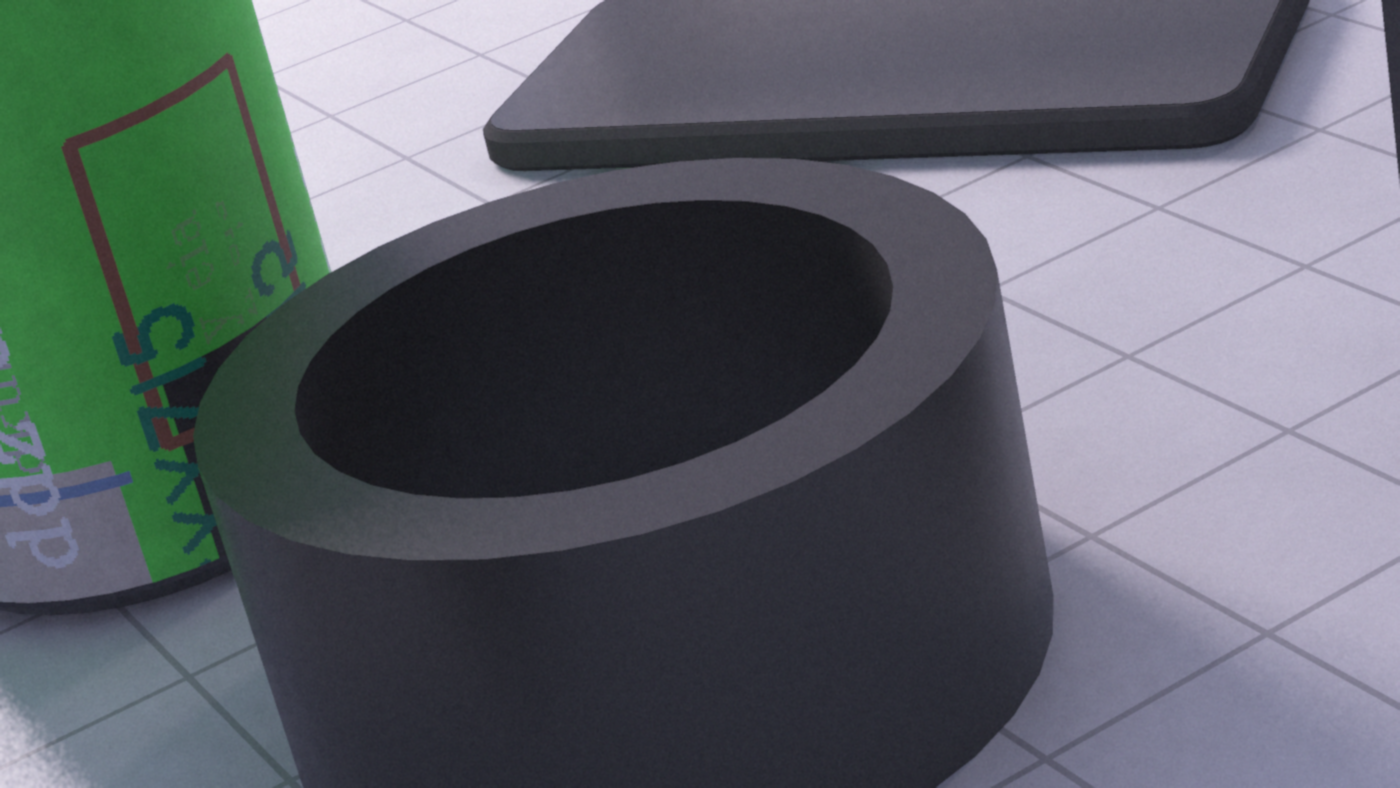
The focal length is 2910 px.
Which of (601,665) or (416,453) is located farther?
(416,453)

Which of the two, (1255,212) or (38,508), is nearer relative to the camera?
(38,508)

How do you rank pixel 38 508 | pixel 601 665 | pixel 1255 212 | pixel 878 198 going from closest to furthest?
pixel 601 665 → pixel 878 198 → pixel 38 508 → pixel 1255 212

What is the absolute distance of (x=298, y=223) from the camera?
42.6 centimetres

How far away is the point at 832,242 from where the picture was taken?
0.380 metres

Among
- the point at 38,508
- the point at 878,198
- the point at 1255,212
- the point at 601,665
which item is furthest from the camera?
the point at 1255,212

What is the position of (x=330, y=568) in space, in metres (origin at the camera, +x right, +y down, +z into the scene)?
(-0.042, 0.020, 0.329)

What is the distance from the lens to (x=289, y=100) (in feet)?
1.958

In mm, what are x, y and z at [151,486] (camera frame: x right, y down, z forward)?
(-78, 13, 413)

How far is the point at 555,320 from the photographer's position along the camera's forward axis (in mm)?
402

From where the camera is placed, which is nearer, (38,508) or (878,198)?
(878,198)

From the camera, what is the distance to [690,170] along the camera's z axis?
40.1cm

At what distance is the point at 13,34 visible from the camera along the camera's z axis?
1.252 ft

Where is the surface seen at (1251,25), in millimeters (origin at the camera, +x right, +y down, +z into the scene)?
(96, -64, 508)

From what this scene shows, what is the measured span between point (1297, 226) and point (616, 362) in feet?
0.389

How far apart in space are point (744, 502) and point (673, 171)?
9.4 cm

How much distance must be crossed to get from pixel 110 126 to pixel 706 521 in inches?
4.74

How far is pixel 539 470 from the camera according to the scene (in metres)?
0.410

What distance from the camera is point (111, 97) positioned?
0.391 meters

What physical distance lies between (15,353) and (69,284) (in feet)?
0.042

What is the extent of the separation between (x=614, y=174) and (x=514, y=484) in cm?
4.6

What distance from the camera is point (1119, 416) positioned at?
41.5 cm

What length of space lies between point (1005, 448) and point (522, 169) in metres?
0.206
